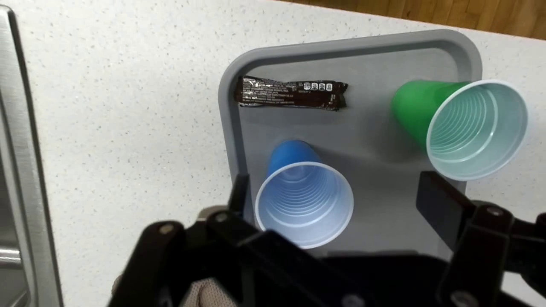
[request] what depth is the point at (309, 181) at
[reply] Approx. 38.9 cm
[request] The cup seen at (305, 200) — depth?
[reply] Approx. 35.9 cm
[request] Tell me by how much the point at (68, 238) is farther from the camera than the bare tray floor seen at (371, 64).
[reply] Approx. 6.6 cm
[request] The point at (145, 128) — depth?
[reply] Approx. 37.2 cm
